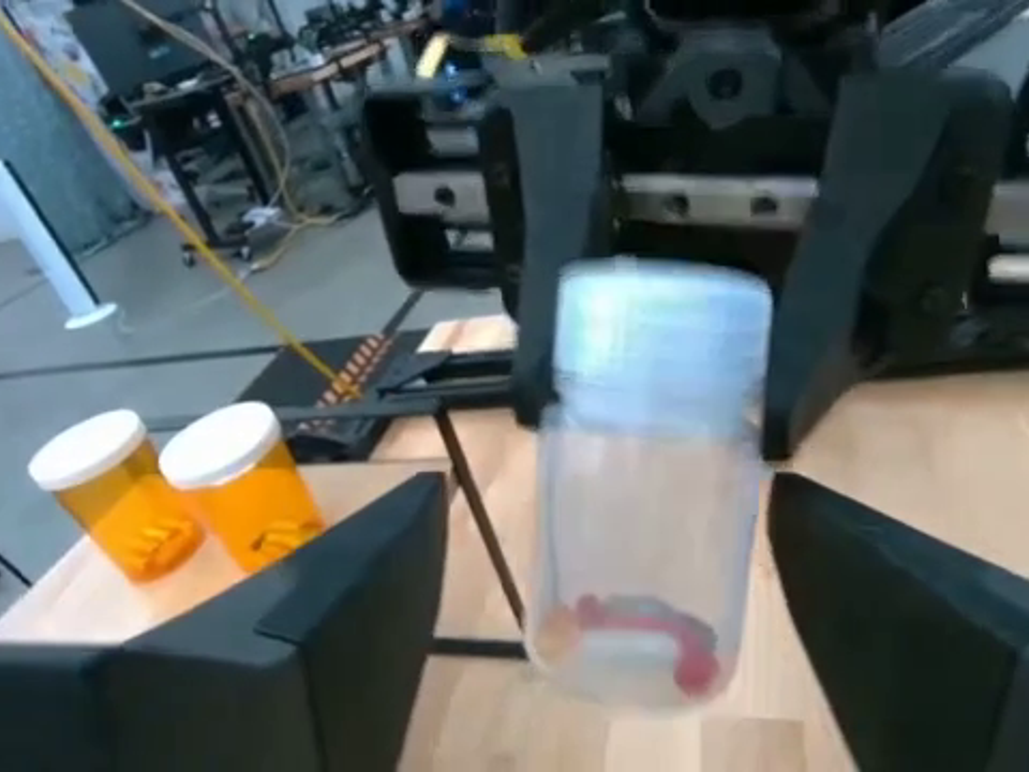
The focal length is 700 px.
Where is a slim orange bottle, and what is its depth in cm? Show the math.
Pixel: (95, 464)
Edges: (72, 428), (167, 571)
Size in pixels = sqrt((167 - 72)**2 + (571 - 428)**2) = 172 px
Actual size ~ 7.4 cm
Depth = focal length * actual size / size in pixels = 700 * 7.4 / 172 = 30.1 cm
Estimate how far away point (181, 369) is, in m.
2.988
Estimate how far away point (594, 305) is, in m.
0.098
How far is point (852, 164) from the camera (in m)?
0.122
